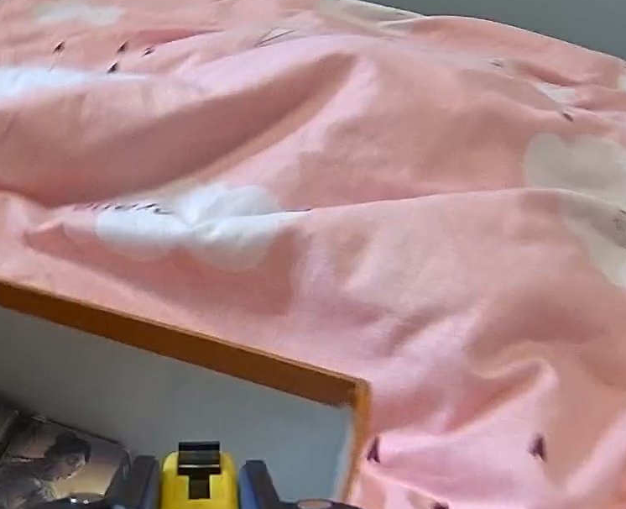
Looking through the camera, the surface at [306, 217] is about 15 in away.
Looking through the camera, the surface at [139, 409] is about 10 in away.
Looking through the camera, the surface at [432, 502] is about 12 in away.
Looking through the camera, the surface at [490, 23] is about 35 in away.
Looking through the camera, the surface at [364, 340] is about 14 in away.
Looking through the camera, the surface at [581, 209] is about 18 in away.
